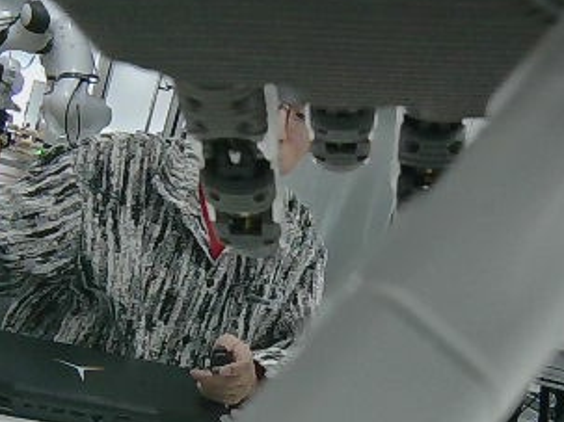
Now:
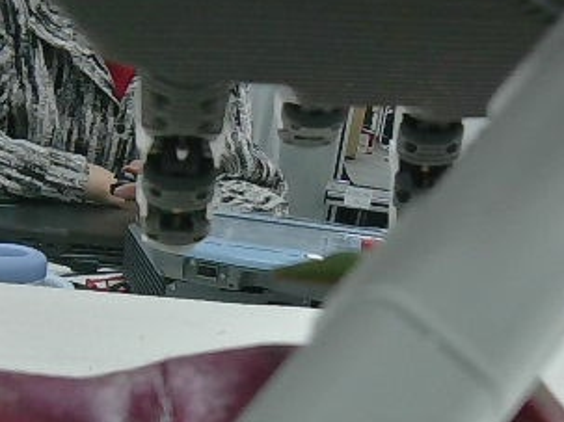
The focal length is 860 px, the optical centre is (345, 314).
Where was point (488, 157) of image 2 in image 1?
on the gripper
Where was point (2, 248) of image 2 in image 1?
out of view
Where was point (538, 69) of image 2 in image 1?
on the gripper
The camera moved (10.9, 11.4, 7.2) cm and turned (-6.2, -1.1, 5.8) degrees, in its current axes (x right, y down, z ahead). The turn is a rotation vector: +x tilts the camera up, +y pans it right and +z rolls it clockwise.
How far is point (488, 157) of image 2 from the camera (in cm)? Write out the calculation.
Same point in image 1: it moves with the camera, so can't triangulate
Depth ≈ 7.0 cm
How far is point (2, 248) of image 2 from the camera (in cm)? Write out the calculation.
Same point in image 1: out of view, so can't triangulate
Depth ≈ 71.9 cm
